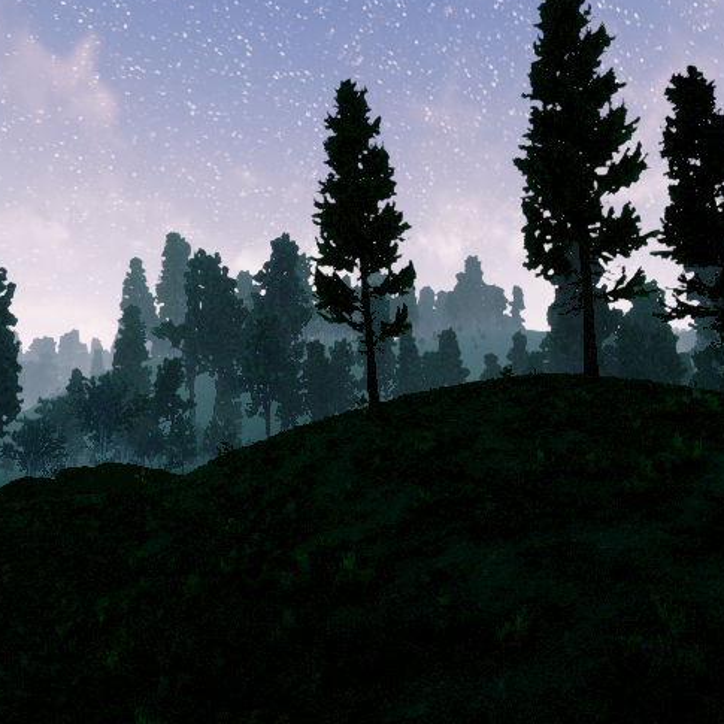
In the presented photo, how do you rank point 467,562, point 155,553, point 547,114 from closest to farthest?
point 467,562 < point 155,553 < point 547,114

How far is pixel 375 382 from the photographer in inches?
851

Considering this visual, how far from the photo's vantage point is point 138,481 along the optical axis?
2271 cm

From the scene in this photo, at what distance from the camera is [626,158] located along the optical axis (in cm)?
1675

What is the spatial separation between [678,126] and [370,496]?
73.9 feet

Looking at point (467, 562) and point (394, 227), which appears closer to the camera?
point (467, 562)

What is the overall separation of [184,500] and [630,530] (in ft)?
49.6

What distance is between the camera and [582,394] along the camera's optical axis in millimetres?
13118

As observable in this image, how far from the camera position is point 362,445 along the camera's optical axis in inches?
605

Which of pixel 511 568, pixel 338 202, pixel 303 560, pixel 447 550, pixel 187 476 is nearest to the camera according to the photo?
pixel 511 568

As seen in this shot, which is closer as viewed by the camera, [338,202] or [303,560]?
[303,560]

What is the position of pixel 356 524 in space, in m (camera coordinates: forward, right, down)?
(10.20, -0.10, 3.31)

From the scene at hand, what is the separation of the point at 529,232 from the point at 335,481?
11886 mm

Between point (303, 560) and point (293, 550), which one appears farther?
point (293, 550)

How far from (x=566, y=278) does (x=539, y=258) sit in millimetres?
1498

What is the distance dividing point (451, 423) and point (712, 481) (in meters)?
7.95

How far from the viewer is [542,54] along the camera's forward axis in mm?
17605

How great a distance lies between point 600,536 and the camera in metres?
5.80

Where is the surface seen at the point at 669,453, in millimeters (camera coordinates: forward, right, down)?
(7641, 4971, 1453)

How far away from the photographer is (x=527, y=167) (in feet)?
56.8

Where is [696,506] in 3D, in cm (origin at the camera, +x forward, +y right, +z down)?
(591, 415, 178)

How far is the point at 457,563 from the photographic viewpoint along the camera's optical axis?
6353mm

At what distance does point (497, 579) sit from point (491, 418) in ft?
27.9
